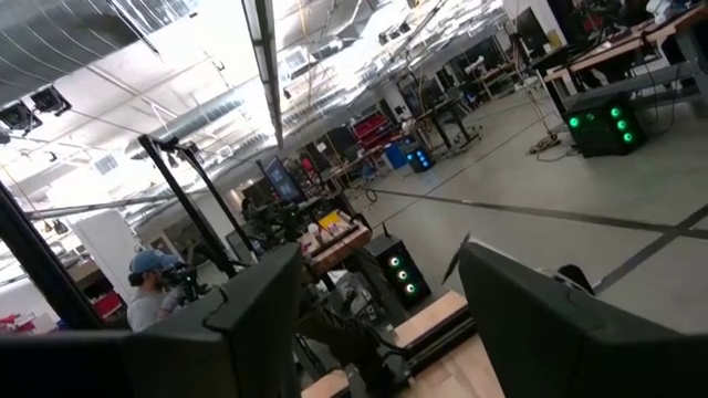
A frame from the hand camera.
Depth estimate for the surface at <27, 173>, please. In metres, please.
about 3.943 metres
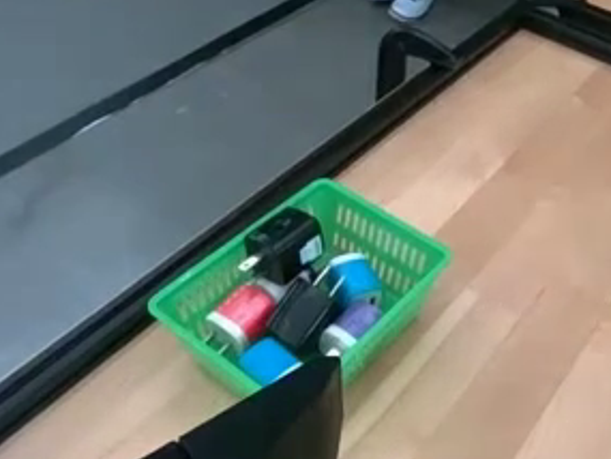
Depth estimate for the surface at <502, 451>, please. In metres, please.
about 0.395 metres
